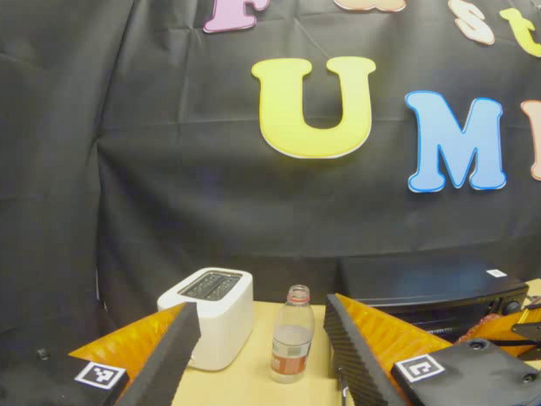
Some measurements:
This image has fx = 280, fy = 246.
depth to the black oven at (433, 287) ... 40.5 centimeters
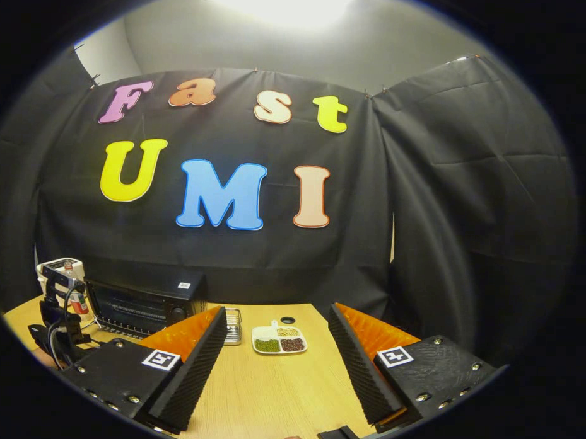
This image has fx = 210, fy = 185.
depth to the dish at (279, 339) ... 47.3 centimeters
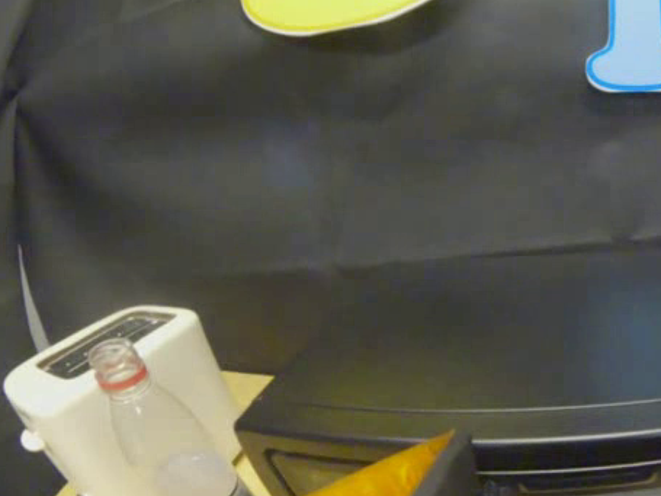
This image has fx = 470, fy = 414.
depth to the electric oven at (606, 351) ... 18.2 centimeters
